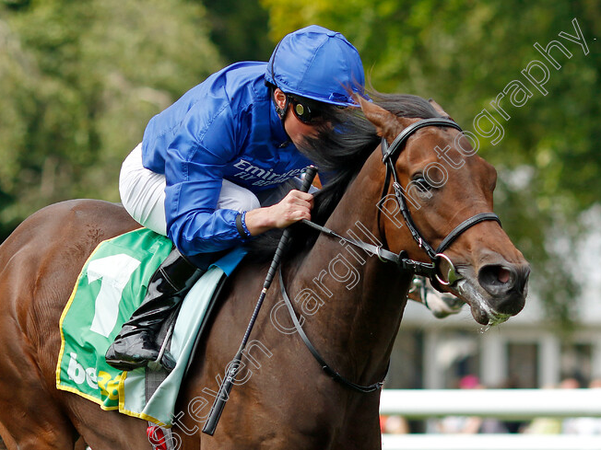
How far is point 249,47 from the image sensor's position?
39147mm

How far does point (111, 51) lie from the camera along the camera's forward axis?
26.6 m

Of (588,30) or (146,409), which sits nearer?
(146,409)

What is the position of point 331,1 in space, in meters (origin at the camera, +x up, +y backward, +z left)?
(3.77, -28.90, -0.52)

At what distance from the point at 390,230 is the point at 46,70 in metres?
21.5

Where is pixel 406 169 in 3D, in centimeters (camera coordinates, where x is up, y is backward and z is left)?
(18, -568, -35)

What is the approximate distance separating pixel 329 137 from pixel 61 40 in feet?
71.1

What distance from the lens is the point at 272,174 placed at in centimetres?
704

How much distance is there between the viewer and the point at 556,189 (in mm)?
26115

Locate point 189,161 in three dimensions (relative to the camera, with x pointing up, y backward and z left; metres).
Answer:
(0.24, -6.43, 0.42)

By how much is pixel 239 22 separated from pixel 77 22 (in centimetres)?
1148

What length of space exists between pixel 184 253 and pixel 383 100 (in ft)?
3.37

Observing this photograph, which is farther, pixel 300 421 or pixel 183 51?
pixel 183 51

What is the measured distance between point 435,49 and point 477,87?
2.30 meters

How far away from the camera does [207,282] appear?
6.59m

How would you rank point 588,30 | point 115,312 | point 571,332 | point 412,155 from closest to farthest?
point 412,155, point 115,312, point 588,30, point 571,332

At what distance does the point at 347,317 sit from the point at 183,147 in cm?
94

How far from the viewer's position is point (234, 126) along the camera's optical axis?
257 inches

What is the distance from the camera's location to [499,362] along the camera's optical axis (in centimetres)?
5440

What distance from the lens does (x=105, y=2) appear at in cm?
2747

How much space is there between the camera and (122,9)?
1073 inches

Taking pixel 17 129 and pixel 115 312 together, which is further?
pixel 17 129

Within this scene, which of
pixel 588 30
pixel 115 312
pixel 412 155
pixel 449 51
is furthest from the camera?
pixel 449 51
